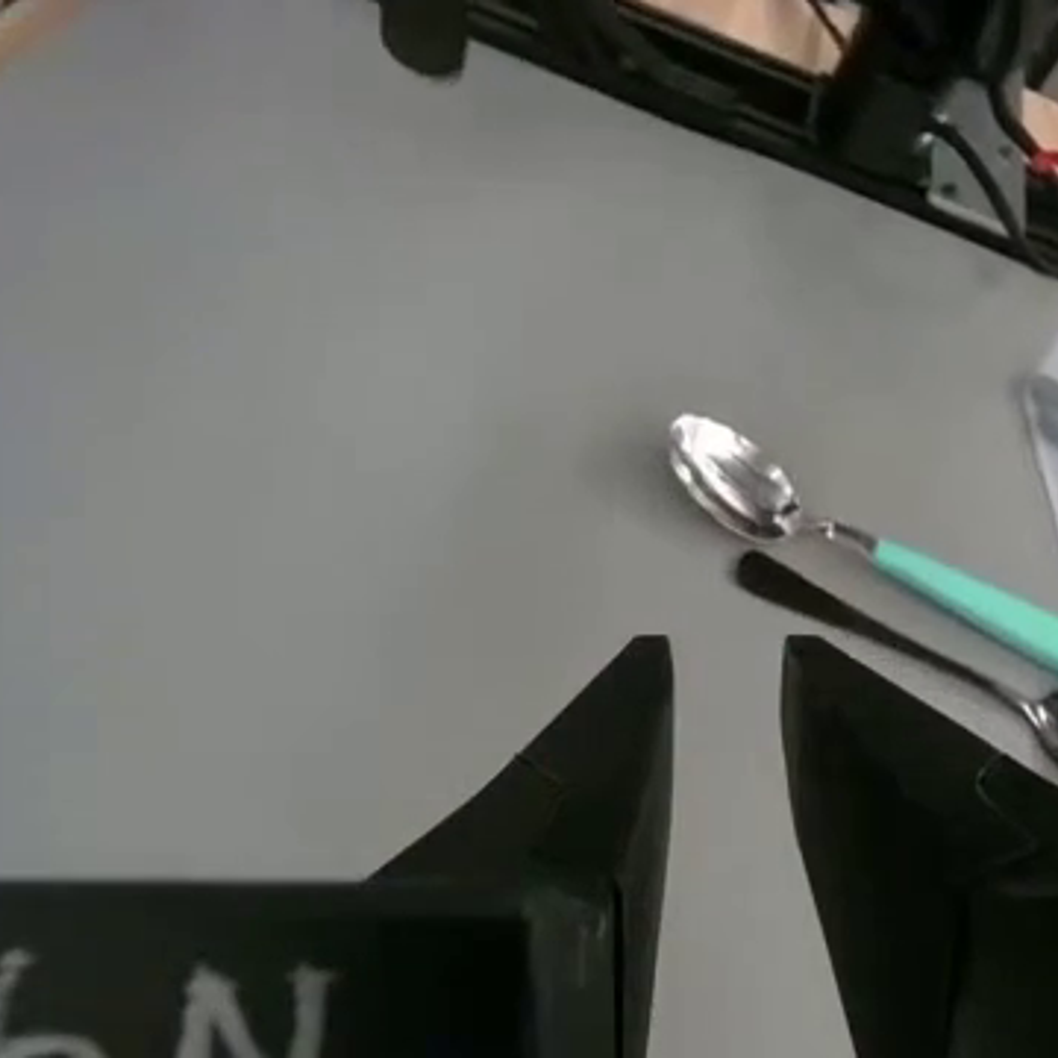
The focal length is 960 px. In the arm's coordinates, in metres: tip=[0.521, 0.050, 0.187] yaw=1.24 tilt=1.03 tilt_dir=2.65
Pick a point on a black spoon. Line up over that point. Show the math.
Black spoon: at (985, 683)
Spot straight below the gripper: (524, 995)
Gap right in the picture ~ 0.154 m
Gap up in the picture ~ 0.106 m
Picture right, in the arm's axes = (cos(yaw), sin(yaw)) = (cos(1.24), sin(1.24)) = (0.325, 0.946)
Picture up, in the arm's axes = (-sin(yaw), cos(yaw)) = (-0.946, 0.325)
Move = gap right * picture right + gap up * picture up = 0.154 * (0.325, 0.946) + 0.106 * (-0.946, 0.325) = (-0.050, 0.180) m
New position = tip + move = (0.521, 0.050) + (-0.050, 0.180) = (0.471, 0.230) m
Distance to move = sqrt((-0.050)**2 + 0.180**2) = 0.187 m
Lined up before the move (within 0.02 m)? 0.187 >= 0.02, so no
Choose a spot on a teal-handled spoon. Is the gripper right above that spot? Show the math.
Teal-handled spoon: at (897, 559)
Spot straight below the gripper: (524, 995)
Gap right in the picture ~ 0.119 m
Gap up in the picture ~ 0.145 m
Picture right, in the arm's axes = (cos(yaw), sin(yaw)) = (cos(1.24), sin(1.24)) = (0.325, 0.946)
Picture up, in the arm's axes = (-sin(yaw), cos(yaw)) = (-0.946, 0.325)
Move = gap right * picture right + gap up * picture up = 0.119 * (0.325, 0.946) + 0.145 * (-0.946, 0.325) = (-0.098, 0.160) m
New position = tip + move = (0.521, 0.050) + (-0.098, 0.160) = (0.423, 0.210) m
Distance to move = sqrt((-0.098)**2 + 0.160**2) = 0.188 m
Lined up (within 0.02 m)? 0.188 >= 0.02, so no
